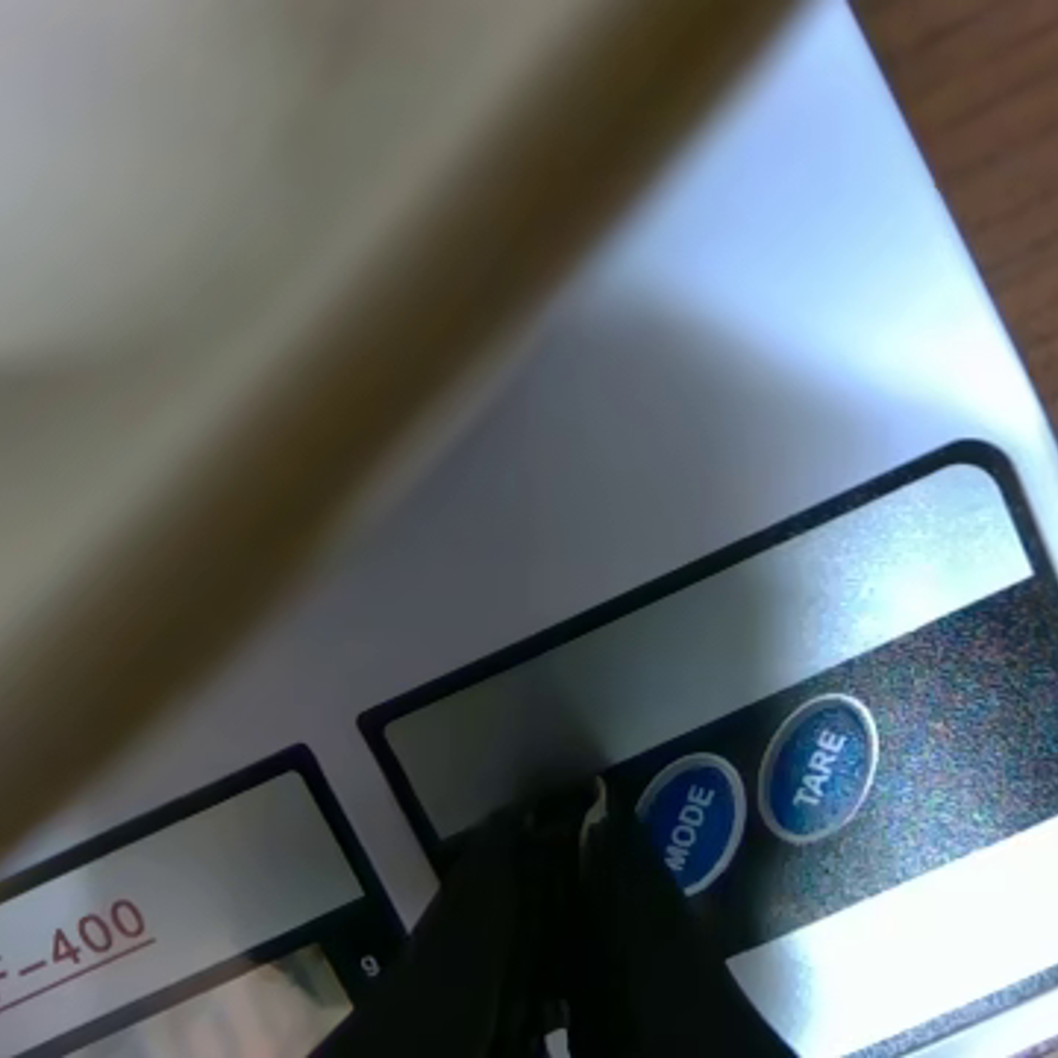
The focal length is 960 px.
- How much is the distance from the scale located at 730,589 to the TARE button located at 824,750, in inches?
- 0.7 inches.
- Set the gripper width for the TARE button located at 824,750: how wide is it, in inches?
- 0.4 inches.
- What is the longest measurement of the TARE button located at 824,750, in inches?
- 0.6 inches.
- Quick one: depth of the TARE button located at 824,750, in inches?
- 3.7 inches.
